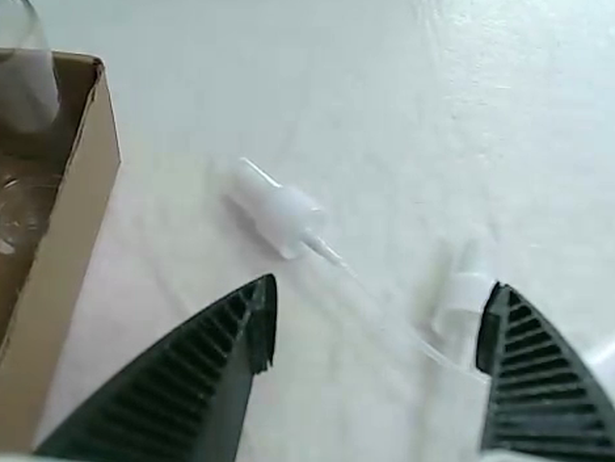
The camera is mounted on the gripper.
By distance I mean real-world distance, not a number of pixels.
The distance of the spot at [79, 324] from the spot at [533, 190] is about 188 millimeters.
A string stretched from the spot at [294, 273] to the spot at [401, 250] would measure 44 millimeters.
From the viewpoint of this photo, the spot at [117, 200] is 230 millimeters away.
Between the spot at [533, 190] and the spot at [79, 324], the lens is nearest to the spot at [79, 324].
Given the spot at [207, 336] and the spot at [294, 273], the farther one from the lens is the spot at [294, 273].
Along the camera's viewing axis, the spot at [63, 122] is 187 millimeters out.
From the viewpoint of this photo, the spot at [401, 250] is 232 millimeters away.
